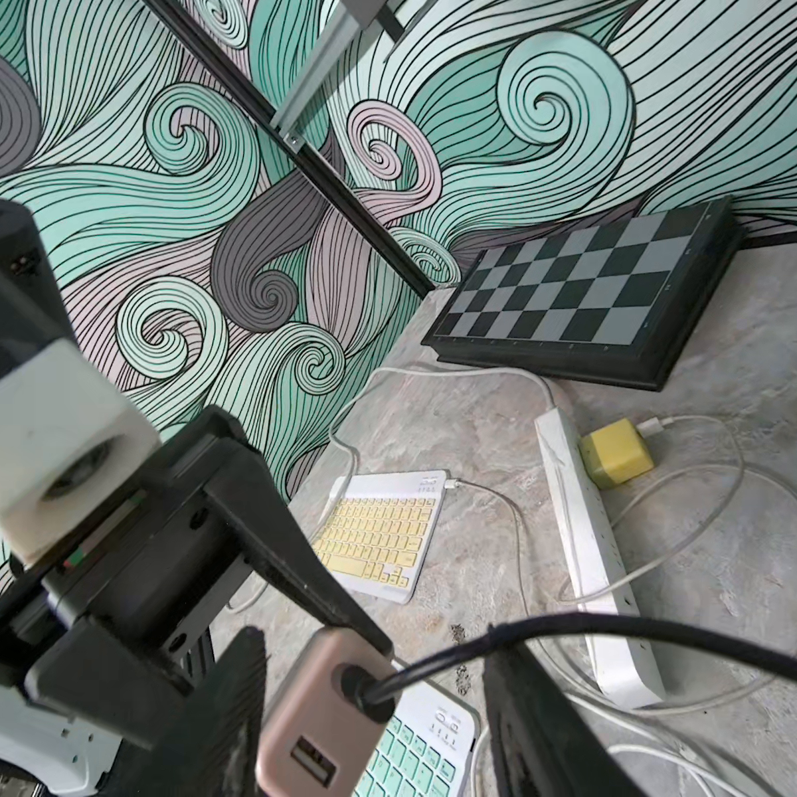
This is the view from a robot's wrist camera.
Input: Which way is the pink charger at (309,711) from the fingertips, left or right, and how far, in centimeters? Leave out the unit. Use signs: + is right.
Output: -1.6
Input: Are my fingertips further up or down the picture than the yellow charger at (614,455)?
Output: down
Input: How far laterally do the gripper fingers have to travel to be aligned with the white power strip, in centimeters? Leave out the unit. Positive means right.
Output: 15.8
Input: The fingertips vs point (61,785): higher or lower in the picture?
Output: higher
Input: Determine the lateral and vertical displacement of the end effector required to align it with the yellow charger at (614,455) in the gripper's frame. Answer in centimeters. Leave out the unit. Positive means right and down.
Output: 19.9, 11.7
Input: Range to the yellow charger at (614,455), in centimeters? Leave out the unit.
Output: 36.5
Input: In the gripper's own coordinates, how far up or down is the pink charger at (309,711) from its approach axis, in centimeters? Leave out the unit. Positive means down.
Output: 3.9
